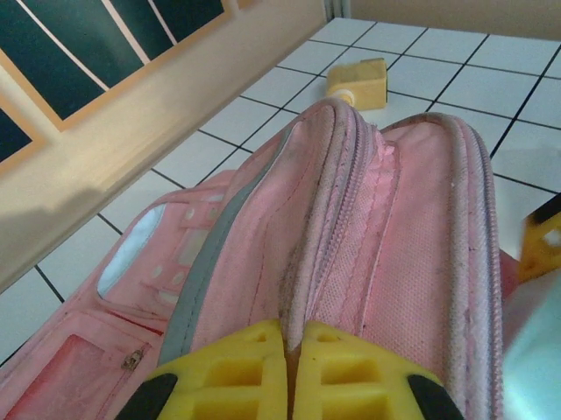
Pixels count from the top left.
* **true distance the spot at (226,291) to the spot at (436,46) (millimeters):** 605
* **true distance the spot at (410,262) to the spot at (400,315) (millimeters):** 15
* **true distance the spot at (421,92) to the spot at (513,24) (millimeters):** 227
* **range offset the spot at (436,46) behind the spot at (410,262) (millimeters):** 468
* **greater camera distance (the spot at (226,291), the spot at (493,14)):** spot at (493,14)
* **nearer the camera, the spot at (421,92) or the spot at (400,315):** spot at (400,315)
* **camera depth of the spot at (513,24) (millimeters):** 557
